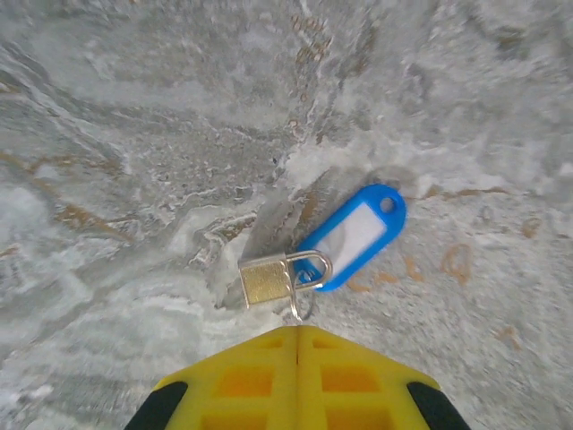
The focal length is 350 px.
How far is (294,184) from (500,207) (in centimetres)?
8.4

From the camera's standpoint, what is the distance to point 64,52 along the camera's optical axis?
11.4cm

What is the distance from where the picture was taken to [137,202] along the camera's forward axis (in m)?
0.12

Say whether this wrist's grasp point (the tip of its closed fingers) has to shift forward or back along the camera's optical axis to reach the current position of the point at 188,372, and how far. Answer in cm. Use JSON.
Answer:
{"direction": "back", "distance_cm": 2.6}

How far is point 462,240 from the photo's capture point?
0.14 metres

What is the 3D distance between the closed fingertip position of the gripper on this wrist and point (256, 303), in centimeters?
3.7

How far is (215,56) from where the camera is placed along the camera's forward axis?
0.12m

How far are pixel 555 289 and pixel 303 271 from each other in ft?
0.36

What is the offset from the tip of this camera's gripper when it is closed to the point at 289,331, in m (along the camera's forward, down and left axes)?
(-0.008, -0.007, 0.002)

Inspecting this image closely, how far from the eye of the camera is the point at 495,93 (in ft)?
0.43

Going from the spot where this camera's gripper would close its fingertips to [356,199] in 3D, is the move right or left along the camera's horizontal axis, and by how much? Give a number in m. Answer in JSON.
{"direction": "right", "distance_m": 0.023}

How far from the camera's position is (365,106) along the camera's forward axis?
5.01 inches

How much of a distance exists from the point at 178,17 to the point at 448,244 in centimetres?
12.8

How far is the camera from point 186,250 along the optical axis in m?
0.13

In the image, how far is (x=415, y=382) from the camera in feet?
0.20

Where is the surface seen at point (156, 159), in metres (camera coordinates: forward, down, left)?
(0.122, -0.019, 0.047)

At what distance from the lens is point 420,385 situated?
6.1 cm

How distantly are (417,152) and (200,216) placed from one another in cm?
8.4

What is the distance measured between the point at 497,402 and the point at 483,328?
0.04 metres

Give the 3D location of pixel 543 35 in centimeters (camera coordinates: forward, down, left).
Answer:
(13.1, -6.8, -9.6)

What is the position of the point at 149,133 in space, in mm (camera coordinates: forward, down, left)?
(120, -28, 49)
